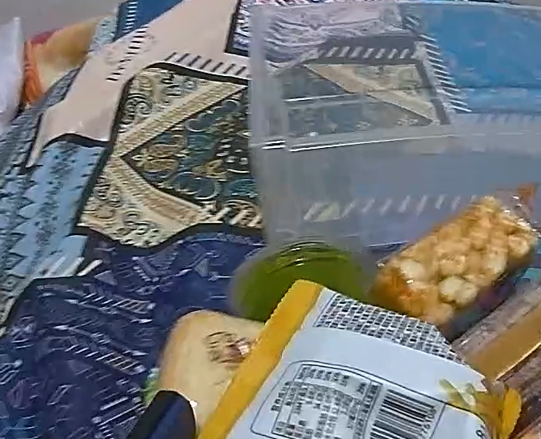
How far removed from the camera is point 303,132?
0.32 meters

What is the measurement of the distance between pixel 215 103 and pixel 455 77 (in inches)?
7.41

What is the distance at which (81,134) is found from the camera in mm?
336

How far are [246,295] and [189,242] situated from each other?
0.293 feet

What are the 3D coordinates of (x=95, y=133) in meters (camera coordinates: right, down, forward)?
(-0.130, -0.063, 0.343)

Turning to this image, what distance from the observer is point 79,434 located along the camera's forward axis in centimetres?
16.8

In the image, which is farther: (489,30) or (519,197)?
(489,30)

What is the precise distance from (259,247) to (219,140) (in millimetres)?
113

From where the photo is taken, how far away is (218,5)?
1.520 feet

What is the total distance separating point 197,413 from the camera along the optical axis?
0.12 metres

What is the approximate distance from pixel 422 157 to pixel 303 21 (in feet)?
0.97

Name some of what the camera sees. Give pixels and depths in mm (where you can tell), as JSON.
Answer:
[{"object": "clear plastic bin", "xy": [450, 133]}, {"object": "yellow-and-white packet", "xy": [370, 413], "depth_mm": 107}, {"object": "green cup", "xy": [306, 269]}, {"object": "puffed-corn bag", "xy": [458, 261], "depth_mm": 171}]

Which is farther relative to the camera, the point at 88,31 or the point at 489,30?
the point at 88,31

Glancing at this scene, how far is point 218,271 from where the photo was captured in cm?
23.7

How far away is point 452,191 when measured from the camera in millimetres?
214

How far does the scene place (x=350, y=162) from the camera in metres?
0.20

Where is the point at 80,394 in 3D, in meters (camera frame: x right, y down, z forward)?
(-0.080, 0.067, 0.180)

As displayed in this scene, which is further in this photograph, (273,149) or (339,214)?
(339,214)
